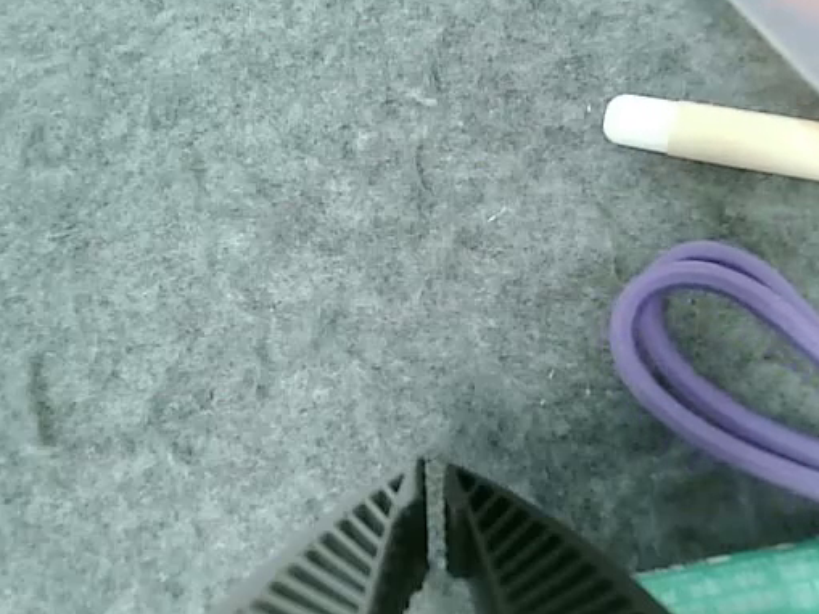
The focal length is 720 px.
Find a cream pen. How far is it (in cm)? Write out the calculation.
Pixel: (757, 142)
Opposite edges: (761, 170), (770, 115)
Size in the image = √((770 - 761)² + (170 - 115)²) = 56 px
Physical size ≈ 1.3 cm
Distance = focal length · physical size / size in the image = 720 · 1.3 / 56 = 16.7 cm
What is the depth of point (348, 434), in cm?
16.3
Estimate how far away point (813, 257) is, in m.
0.16
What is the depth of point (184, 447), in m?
0.17
